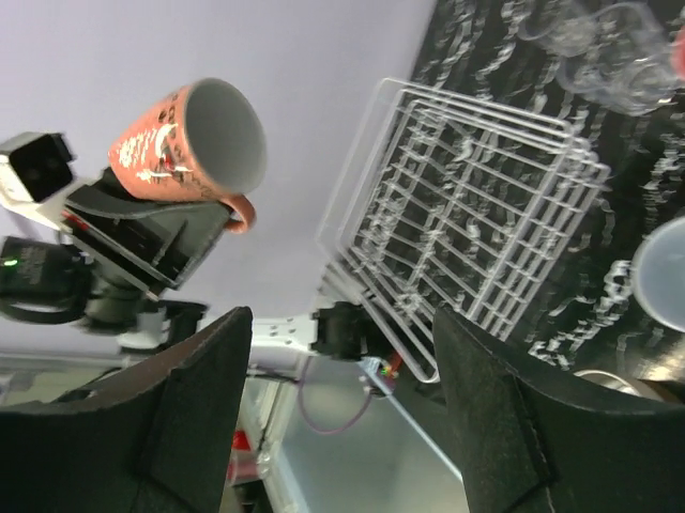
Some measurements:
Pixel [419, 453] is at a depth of 61.4 cm.
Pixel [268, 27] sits 75.3 cm from the camera.
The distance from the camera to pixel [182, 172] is 22.3 cm.
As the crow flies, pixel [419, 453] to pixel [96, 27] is 82.2 cm.
